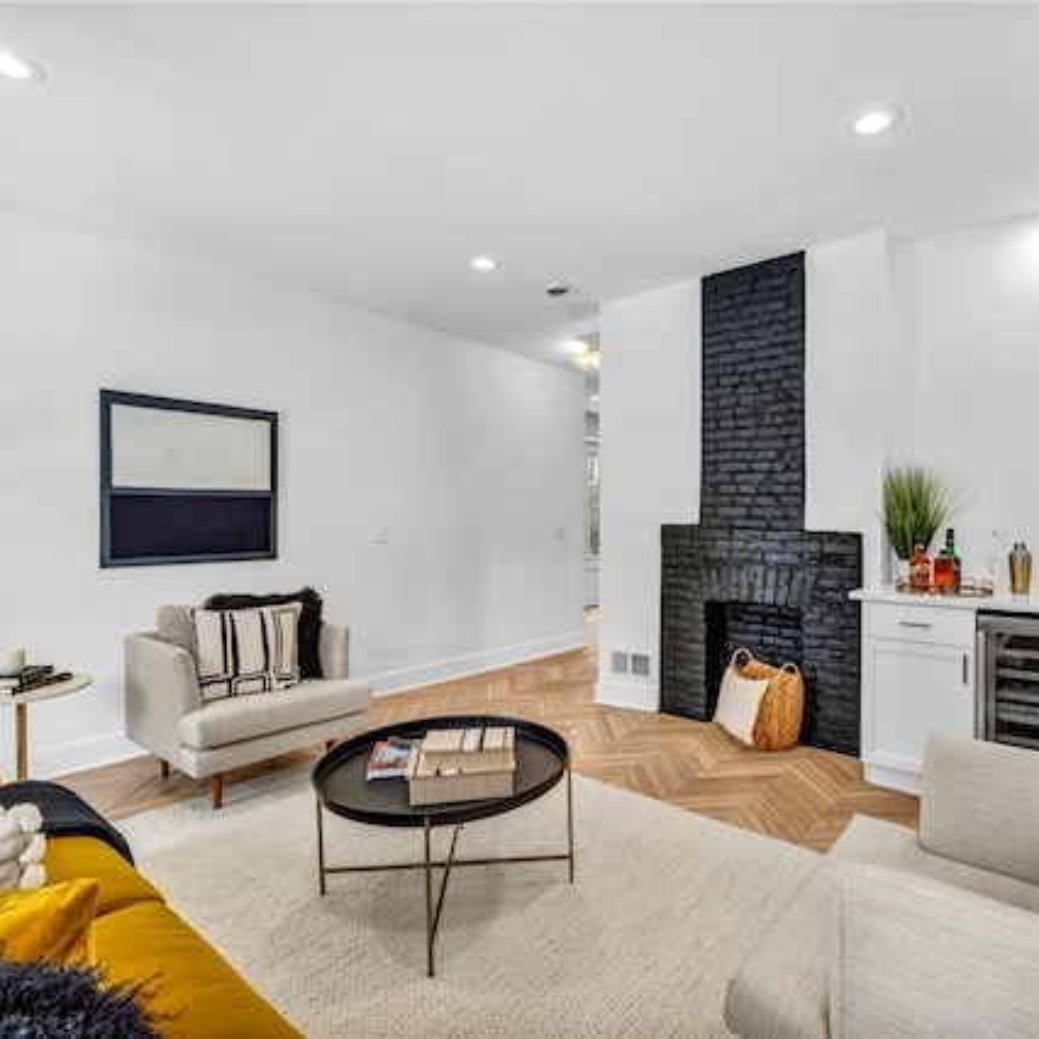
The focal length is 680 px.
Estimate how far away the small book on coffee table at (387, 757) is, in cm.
212.5
